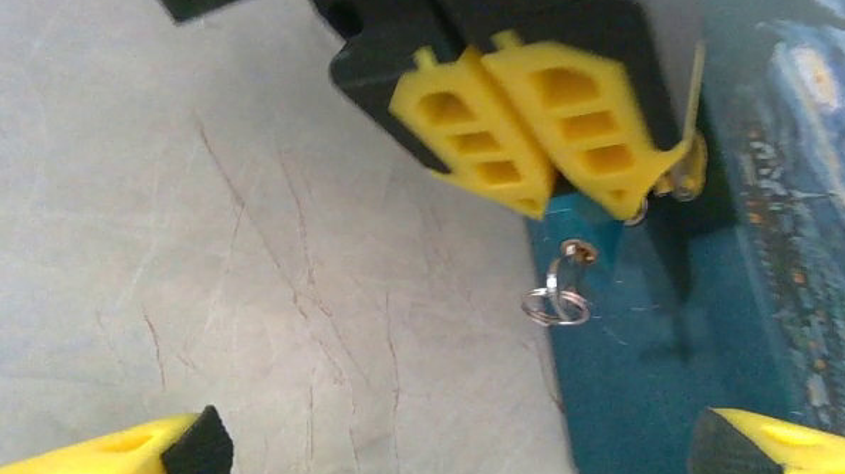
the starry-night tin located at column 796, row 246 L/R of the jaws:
right
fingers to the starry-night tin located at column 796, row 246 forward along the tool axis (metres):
0.051
